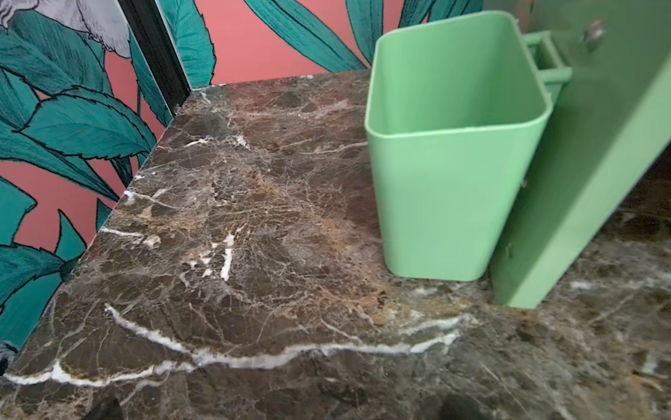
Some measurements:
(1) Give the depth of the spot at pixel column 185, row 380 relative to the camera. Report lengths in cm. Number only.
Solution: 17.0
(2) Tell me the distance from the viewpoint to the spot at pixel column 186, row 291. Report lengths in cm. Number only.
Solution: 20.9
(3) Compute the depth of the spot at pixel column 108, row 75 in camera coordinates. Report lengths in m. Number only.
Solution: 0.336
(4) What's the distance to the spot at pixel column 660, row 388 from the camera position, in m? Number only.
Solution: 0.166
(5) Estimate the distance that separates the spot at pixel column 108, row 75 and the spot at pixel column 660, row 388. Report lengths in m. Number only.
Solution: 0.484
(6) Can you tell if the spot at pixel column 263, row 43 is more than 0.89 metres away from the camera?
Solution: no
